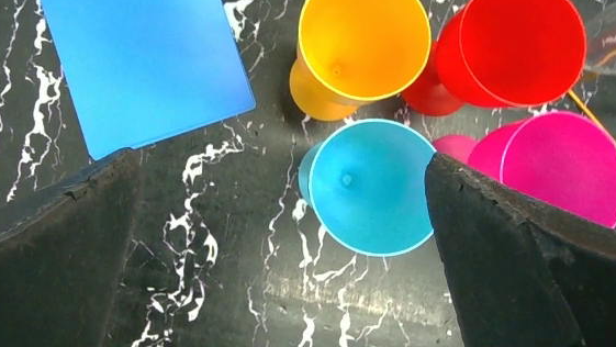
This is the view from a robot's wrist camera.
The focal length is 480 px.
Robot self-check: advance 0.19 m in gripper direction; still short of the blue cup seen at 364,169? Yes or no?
No.
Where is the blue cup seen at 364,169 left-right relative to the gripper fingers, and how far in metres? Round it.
Right 0.06 m.
